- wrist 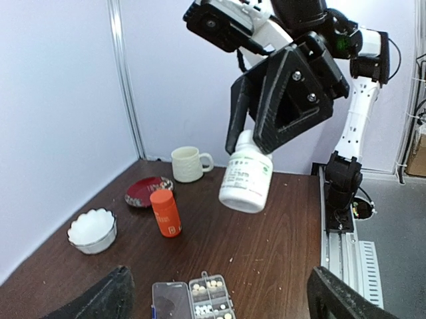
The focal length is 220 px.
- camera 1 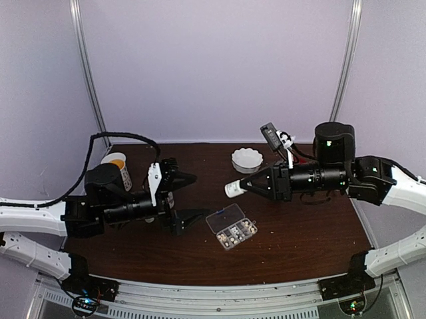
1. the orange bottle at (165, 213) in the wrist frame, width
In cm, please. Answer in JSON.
{"value_cm": 5.3}
